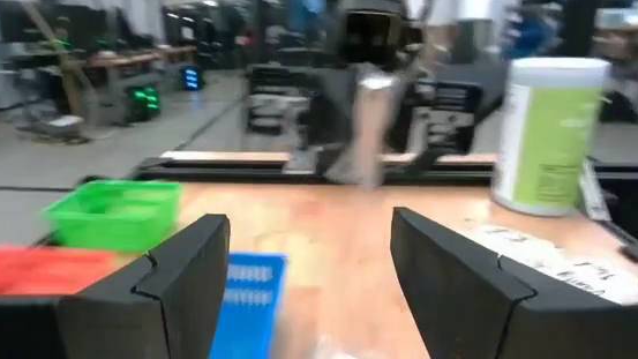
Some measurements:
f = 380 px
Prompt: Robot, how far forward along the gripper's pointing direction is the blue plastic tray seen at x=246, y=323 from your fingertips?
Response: It's 18.0 centimetres.

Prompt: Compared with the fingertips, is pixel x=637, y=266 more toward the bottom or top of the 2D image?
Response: Pixel x=637, y=266 is nearer the bottom of the 2D image than the fingertips.

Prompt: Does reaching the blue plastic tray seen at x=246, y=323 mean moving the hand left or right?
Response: Hmm, left.

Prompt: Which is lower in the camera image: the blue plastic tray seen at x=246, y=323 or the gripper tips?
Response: In the camera image, the blue plastic tray seen at x=246, y=323 appears lower than the gripper tips.

